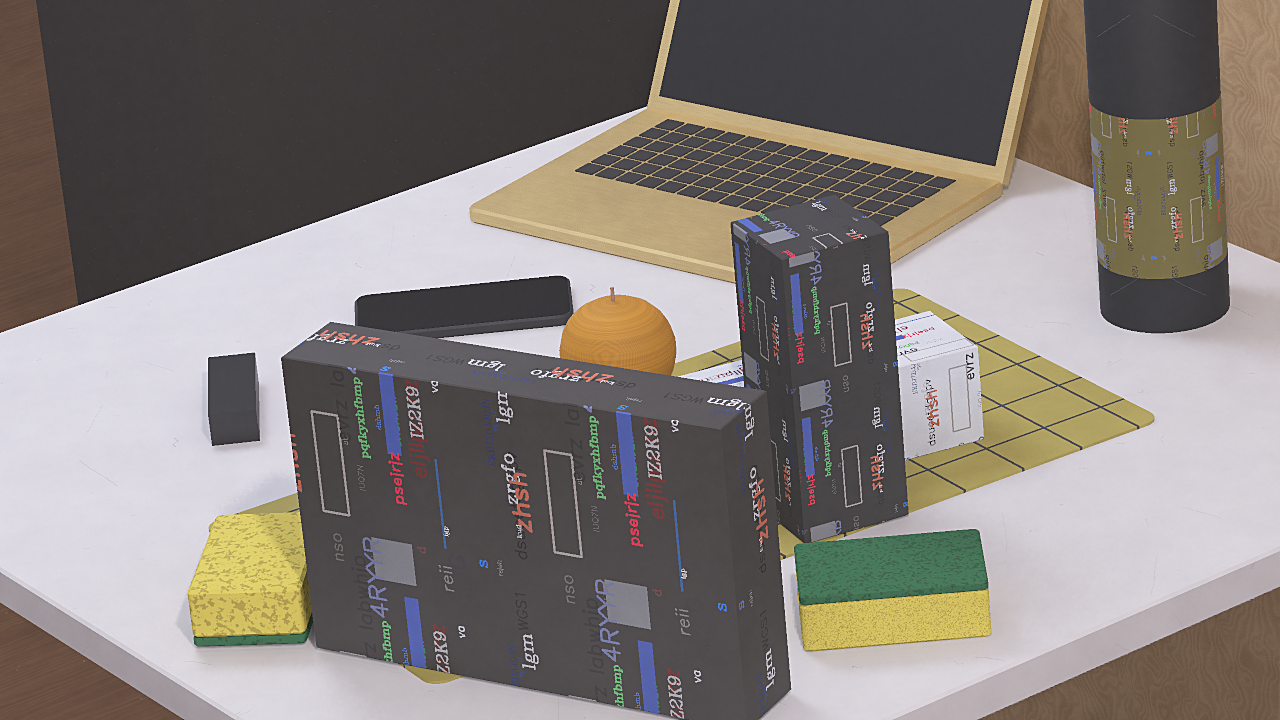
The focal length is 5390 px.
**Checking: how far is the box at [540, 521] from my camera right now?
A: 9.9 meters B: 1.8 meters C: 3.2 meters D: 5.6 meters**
C

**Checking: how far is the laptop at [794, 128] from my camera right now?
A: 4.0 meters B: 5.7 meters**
A

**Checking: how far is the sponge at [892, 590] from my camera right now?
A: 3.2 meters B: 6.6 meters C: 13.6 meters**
A

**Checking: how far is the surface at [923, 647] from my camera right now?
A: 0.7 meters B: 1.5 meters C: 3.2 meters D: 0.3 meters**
C

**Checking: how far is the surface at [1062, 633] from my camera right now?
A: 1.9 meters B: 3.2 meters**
B

